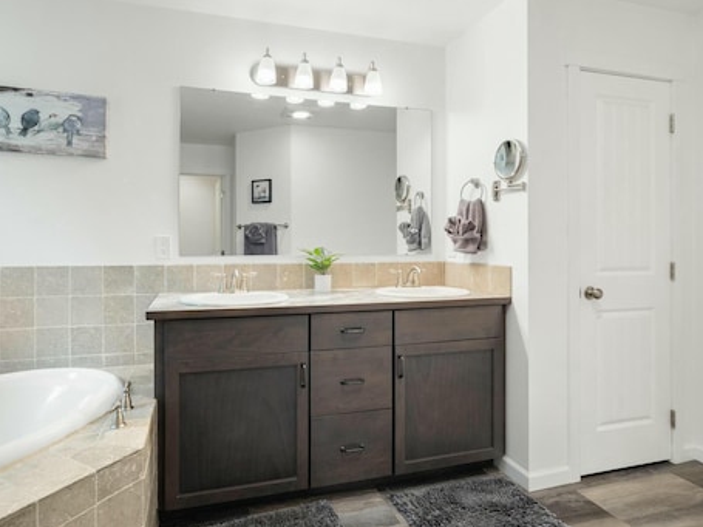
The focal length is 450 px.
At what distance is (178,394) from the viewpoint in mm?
1777

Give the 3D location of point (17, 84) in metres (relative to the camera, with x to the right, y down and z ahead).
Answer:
(-1.60, -0.86, 1.99)

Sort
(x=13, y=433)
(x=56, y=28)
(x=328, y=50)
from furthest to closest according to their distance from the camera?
(x=328, y=50) → (x=56, y=28) → (x=13, y=433)

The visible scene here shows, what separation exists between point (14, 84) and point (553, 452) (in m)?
3.14

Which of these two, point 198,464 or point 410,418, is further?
point 410,418

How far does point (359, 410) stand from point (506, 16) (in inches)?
81.6

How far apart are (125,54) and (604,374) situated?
2921mm

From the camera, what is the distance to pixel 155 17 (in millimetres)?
2201

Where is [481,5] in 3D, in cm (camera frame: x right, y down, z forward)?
(66, -134, 236)

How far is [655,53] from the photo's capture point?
2497 millimetres

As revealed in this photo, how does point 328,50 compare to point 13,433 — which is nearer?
point 13,433

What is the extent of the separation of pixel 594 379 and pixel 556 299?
477 millimetres

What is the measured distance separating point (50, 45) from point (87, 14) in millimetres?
240

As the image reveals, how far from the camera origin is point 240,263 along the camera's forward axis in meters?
2.43

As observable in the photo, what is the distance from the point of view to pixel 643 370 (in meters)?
2.54

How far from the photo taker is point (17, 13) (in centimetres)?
198

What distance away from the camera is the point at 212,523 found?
1880 mm

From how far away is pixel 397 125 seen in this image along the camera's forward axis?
2.76 meters

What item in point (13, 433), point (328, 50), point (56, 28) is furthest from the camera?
point (328, 50)

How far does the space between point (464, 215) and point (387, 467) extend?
134 centimetres

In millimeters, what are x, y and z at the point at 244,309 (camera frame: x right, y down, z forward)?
(-452, 193, 1867)

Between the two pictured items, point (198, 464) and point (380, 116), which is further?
point (380, 116)

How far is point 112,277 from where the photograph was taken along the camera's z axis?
2.17 metres
